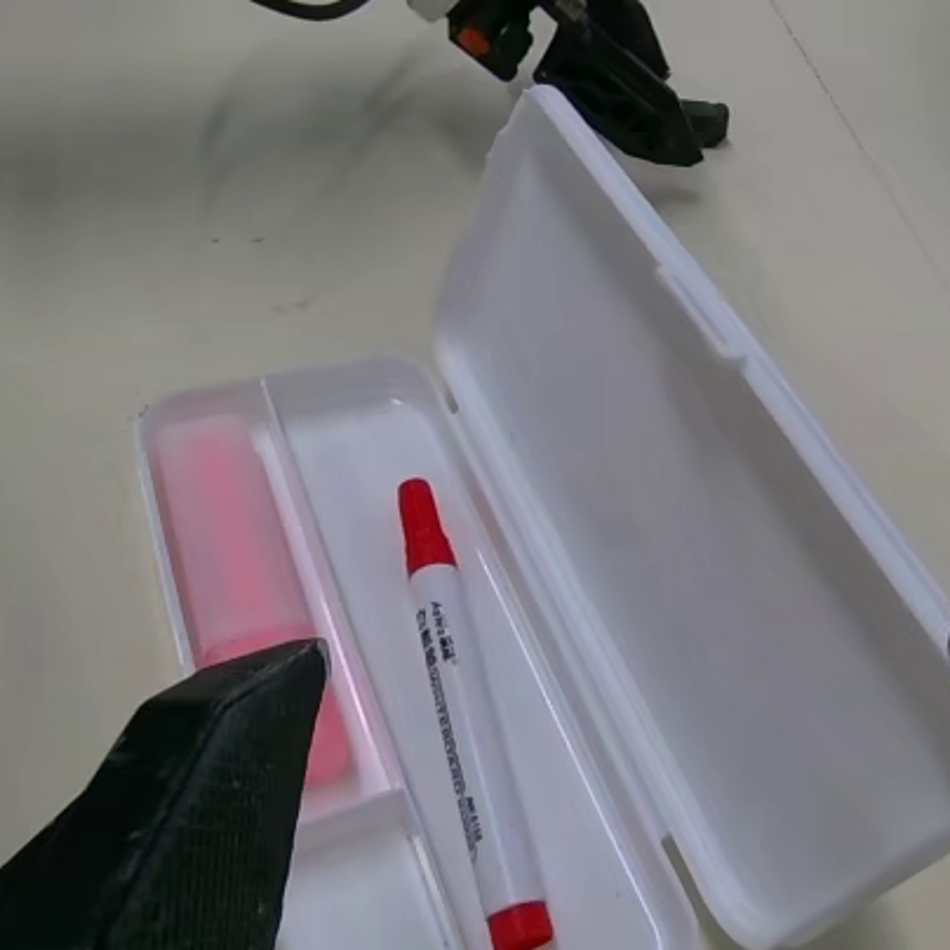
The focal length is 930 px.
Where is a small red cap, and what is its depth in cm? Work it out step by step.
Pixel: (523, 927)
Edges: (493, 936), (550, 921)
Size in the image = √((550 - 493)² + (936 - 921)²) = 59 px
Real size ≈ 1.2 cm
Depth = focal length × real size / size in the image = 930 × 1.2 / 59 = 18.9 cm
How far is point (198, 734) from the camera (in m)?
0.074
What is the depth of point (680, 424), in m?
0.199
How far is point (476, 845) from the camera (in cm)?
20.7
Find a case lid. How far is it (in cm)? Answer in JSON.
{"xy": [751, 624], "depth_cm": 18.6}
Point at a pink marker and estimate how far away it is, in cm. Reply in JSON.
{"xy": [506, 871], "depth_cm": 20.3}
